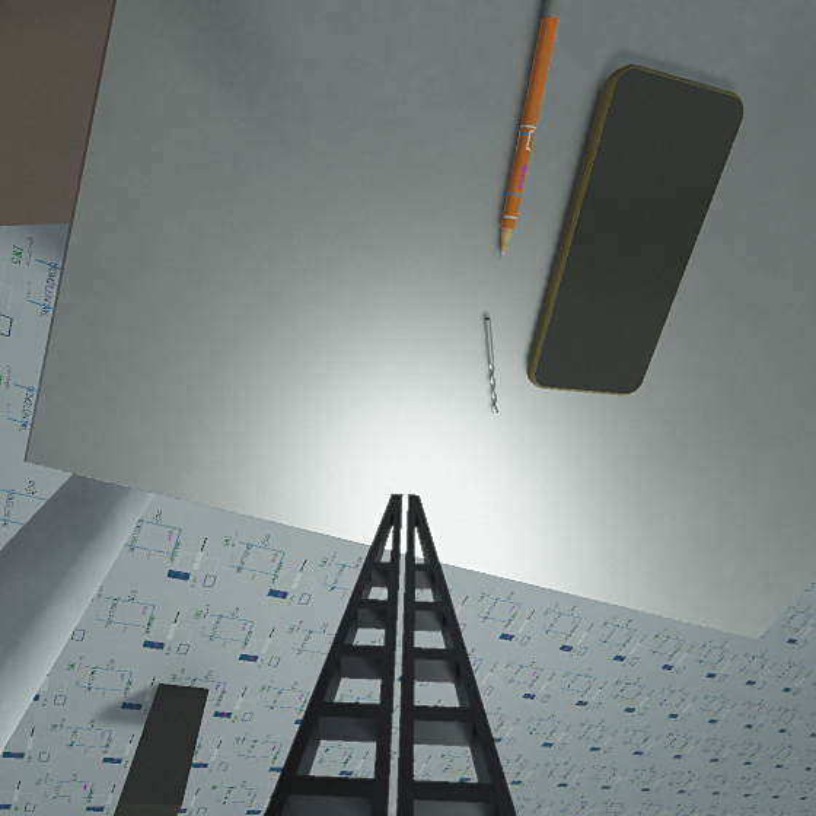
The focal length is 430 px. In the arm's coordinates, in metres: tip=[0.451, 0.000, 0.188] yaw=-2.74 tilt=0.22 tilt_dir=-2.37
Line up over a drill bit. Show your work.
Drill bit: pixel (490, 362)
Spot straight below the gripper: (366, 370)
Error right in the picture ≈ 0.069 m
Error up in the picture ≈ 0.004 m
Picture right, in the arm's axes = (cos(yaw), sin(yaw)) = (cos(-2.74), sin(-2.74)) = (-0.920, -0.391)
Picture up, in the arm's axes = (-sin(yaw), cos(yaw)) = (0.391, -0.920)
Move = error right × picture right + error up × picture up = 0.069 × (-0.920, -0.391) + 0.004 × (0.391, -0.920) = (-0.062, -0.031) m
New position = tip + move = (0.451, 0.000) + (-0.062, -0.031) = (0.389, -0.031) m
Distance to move = √((-0.062)² + (-0.031)²) = 0.069 m
Lined up before the move (within 0.02 m)? 0.069 ≥ 0.02, so no
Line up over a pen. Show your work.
Pen: pixel (529, 117)
Spot straight below the gripper: (366, 370)
Error right in the picture ≈ 0.073 m
Error up in the picture ≈ 0.121 m
Picture right, in the arm's axes = (cos(yaw), sin(yaw)) = (cos(-2.74), sin(-2.74)) = (-0.920, -0.391)
Picture up, in the arm's axes = (-sin(yaw), cos(yaw)) = (0.391, -0.920)
Move = error right × picture right + error up × picture up = 0.073 × (-0.920, -0.391) + 0.121 × (0.391, -0.920) = (-0.020, -0.140) m
New position = tip + move = (0.451, 0.000) + (-0.020, -0.140) = (0.431, -0.140) m
Distance to move = √((-0.020)² + (-0.140)²) = 0.141 m
Lined up before the move (within 0.02 m)? 0.141 ≥ 0.02, so no
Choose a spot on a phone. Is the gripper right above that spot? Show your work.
Phone: pixel (631, 228)
Spot straight below the gripper: (366, 370)
Error right in the picture ≈ 0.136 m
Error up in the picture ≈ 0.077 m
Picture right, in the arm's axes = (cos(yaw), sin(yaw)) = (cos(-2.74), sin(-2.74)) = (-0.920, -0.391)
Picture up, in the arm's axes = (-sin(yaw), cos(yaw)) = (0.391, -0.920)
Move = error right × picture right + error up × picture up = 0.136 × (-0.920, -0.391) + 0.077 × (0.391, -0.920) = (-0.095, -0.124) m
New position = tip + move = (0.451, 0.000) + (-0.095, -0.124) = (0.356, -0.124) m
Distance to move = √((-0.095)² + (-0.124)²) = 0.156 m
Lined up (within 0.02 m)? 0.156 ≥ 0.02, so no
